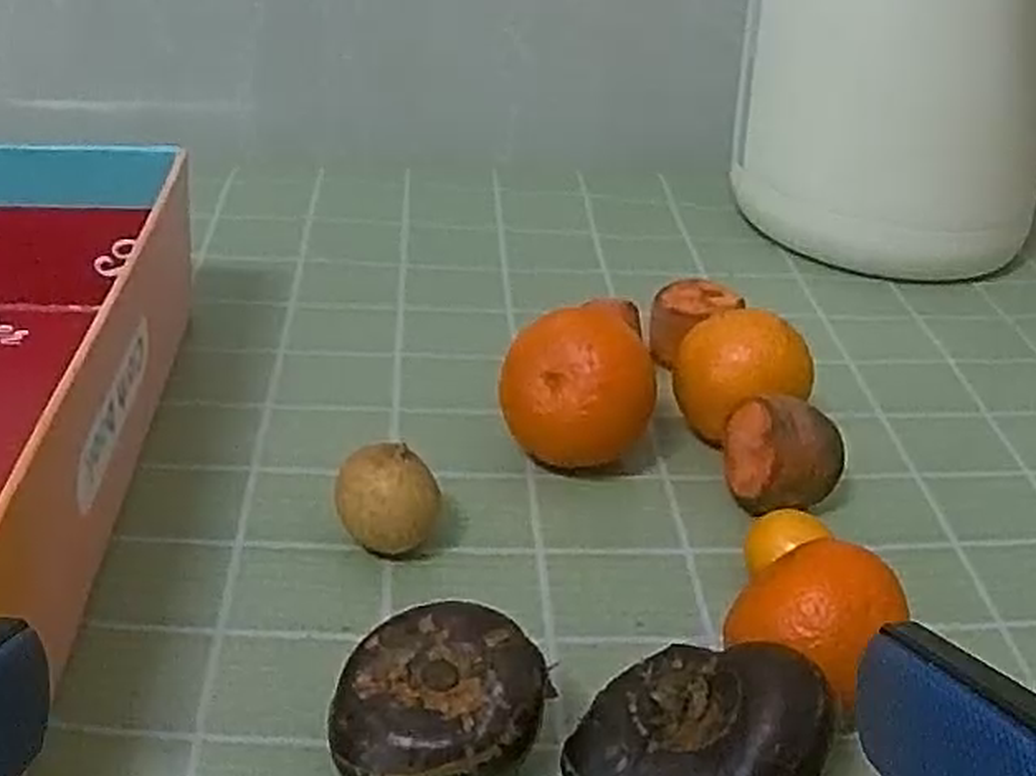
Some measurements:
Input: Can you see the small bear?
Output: No.
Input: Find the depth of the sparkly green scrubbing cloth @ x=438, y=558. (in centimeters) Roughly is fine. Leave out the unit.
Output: Not in frame.
